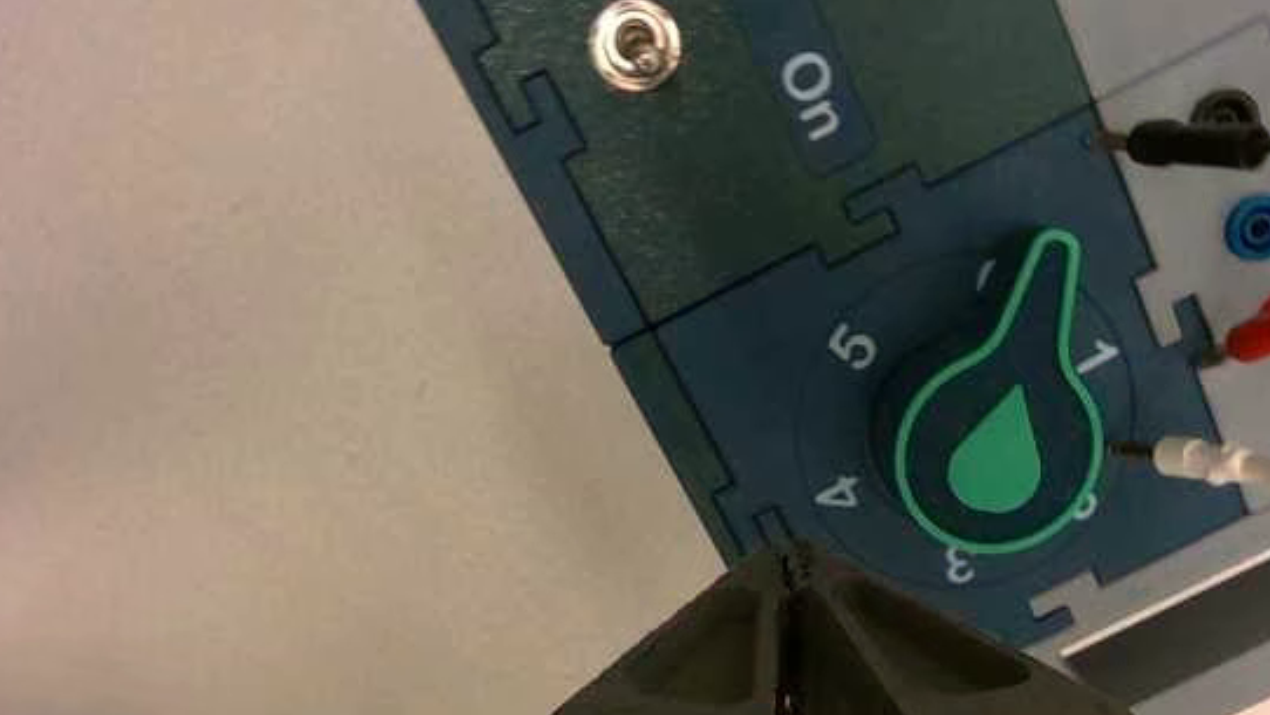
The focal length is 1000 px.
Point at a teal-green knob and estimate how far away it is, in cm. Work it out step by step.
Pixel: (997, 441)
Edges: (879, 408), (1084, 385)
Size in the image = √((1084 - 879)² + (408 - 385)²) = 206 px
Real size ≈ 3.9 cm
Depth = focal length × real size / size in the image = 1000 × 3.9 / 206 = 18.9 cm
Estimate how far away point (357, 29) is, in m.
0.265
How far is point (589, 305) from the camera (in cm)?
20.3
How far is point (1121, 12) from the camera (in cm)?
19.3
